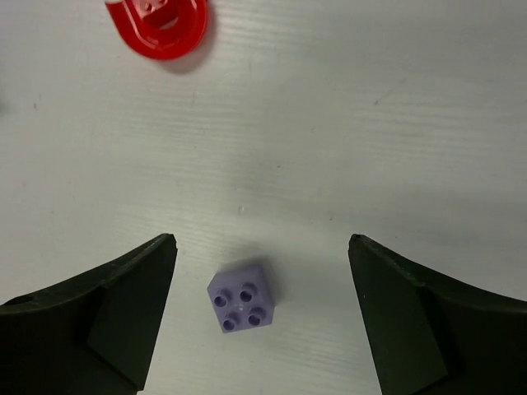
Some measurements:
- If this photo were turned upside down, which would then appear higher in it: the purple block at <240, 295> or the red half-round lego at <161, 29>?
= the purple block
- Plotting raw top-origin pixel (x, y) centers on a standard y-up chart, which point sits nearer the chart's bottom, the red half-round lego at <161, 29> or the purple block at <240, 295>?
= the red half-round lego
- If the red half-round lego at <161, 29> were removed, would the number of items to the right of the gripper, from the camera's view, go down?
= no
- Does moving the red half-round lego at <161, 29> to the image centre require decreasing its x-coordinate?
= no
